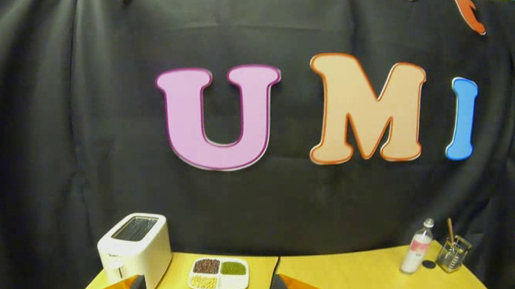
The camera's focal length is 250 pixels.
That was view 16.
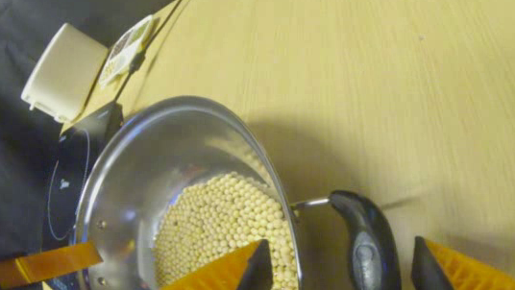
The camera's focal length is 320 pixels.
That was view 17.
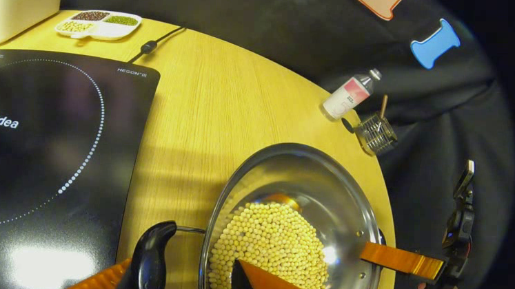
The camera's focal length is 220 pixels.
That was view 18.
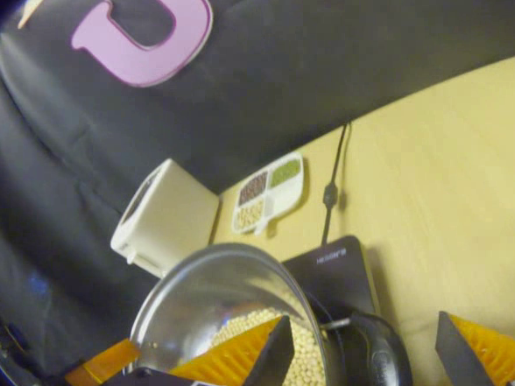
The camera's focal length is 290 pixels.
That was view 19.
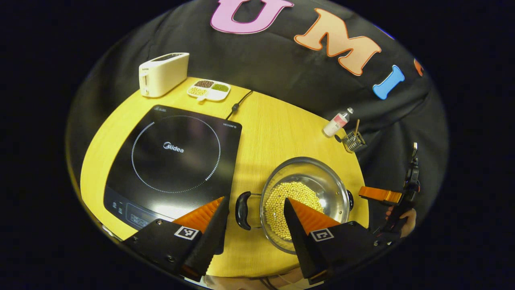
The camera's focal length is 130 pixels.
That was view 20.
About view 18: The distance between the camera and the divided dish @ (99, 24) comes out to 0.279 m.
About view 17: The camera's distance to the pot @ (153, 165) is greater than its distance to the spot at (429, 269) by 0.188 m.
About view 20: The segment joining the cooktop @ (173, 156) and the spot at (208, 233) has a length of 0.200 m.
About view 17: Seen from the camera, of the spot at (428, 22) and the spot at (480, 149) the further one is the spot at (428, 22).
